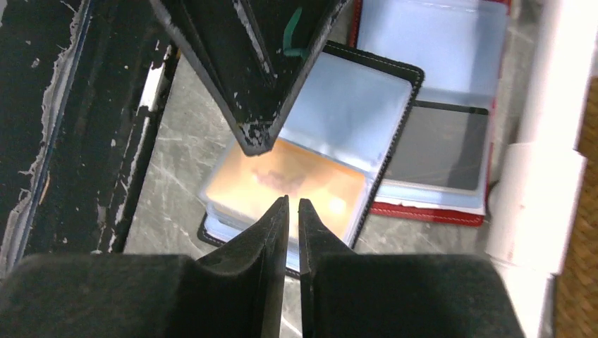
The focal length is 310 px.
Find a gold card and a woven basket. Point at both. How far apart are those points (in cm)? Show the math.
Gold card: pixel (289, 172), depth ≈ 19.0 cm
Woven basket: pixel (578, 281), depth ≈ 18.8 cm
Difference in the image plane ≈ 19.2 cm
Depth difference = 19.0 − 18.8 = 0.2 cm
Straight-line distance = √(difference in the image plane² + depth difference²) = √(19.2² + 0.2²) = 19.2 cm
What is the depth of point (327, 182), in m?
0.191
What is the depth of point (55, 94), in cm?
21.2
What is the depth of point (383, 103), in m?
0.194
